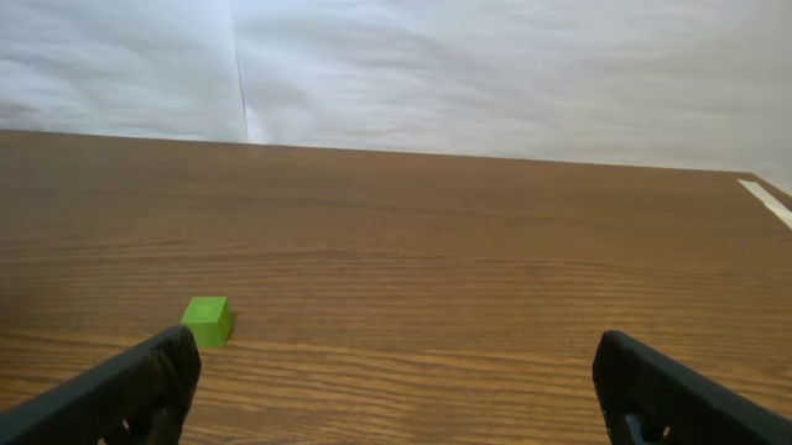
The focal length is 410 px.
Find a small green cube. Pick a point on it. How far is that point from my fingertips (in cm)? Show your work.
Where the fingertips would meet: pixel (395, 351), depth ~ 9.9 cm
Small green cube: pixel (207, 315), depth ~ 29.3 cm
Ahead = object depth - fingertip depth = 29.3 - 9.9 = 19.4 cm
Right of the fingertips ~ -13.6 cm
Down from the fingertips ~ 3.4 cm
Straight-line distance = sqrt(ahead**2 + right**2 + down**2) = sqrt(19.4**2 + (-13.6)**2 + 3.4**2) = 23.9 cm
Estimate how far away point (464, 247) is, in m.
0.430
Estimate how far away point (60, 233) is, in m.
0.415
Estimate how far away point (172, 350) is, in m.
0.087
